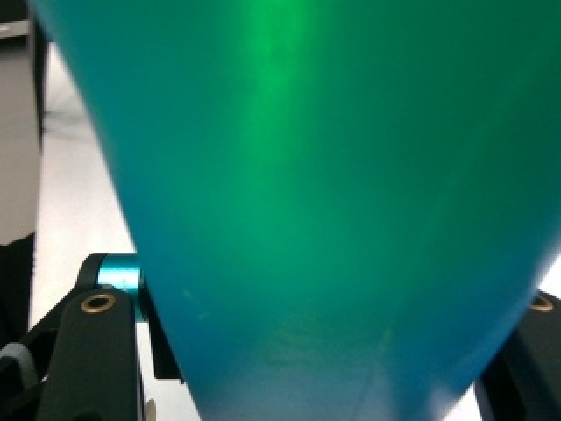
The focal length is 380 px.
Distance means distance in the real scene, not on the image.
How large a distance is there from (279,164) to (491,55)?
20mm

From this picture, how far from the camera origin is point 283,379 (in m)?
0.064

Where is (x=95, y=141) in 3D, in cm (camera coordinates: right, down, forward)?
(-15.4, -5.8, 30.4)

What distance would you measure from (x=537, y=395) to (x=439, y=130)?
50mm

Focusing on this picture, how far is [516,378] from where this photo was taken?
0.066 m

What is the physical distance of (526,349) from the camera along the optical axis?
0.067m

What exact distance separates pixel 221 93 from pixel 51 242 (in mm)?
254

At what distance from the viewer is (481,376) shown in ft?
0.249

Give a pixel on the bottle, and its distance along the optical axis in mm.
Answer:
(335, 176), 39 mm

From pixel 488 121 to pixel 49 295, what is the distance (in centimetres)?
24.6

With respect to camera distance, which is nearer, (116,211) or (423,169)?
(423,169)

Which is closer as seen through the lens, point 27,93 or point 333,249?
point 333,249

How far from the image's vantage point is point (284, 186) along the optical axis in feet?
0.131

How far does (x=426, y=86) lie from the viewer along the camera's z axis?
3.4 cm

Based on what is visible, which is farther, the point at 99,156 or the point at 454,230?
the point at 99,156

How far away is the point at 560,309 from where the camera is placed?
7.7cm

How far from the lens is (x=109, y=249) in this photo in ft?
0.782

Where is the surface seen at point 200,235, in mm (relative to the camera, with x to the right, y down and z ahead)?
(-10, 3, 46)
